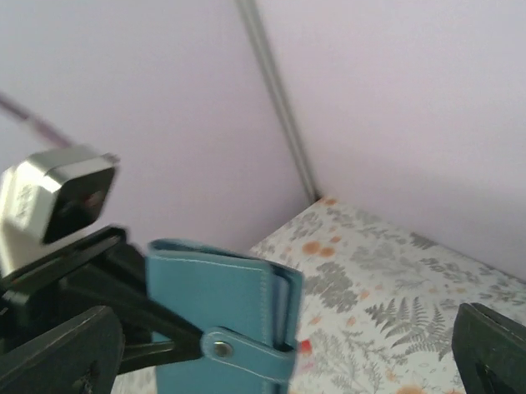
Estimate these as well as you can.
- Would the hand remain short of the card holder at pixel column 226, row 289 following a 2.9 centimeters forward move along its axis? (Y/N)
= Y
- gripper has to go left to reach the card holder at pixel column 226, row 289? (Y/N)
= Y
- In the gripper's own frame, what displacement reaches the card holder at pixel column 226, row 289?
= left 3.2 centimeters / down 4.7 centimeters / forward 6.9 centimeters
